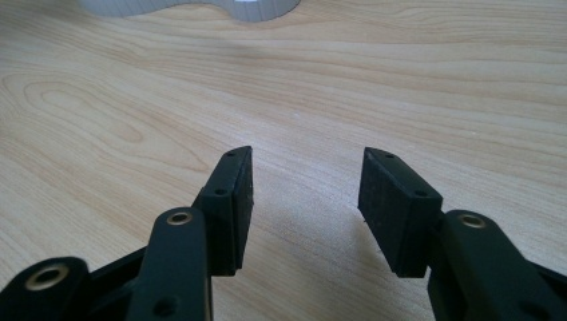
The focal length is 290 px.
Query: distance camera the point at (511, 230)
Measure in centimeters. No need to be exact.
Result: 11 cm
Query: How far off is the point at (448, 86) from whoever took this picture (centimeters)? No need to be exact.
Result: 15 cm
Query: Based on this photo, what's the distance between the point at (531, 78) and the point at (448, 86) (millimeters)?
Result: 39 mm
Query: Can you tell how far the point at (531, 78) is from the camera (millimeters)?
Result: 144 mm
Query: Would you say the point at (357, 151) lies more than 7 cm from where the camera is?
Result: yes
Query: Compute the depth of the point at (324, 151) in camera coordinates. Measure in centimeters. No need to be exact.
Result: 14 cm
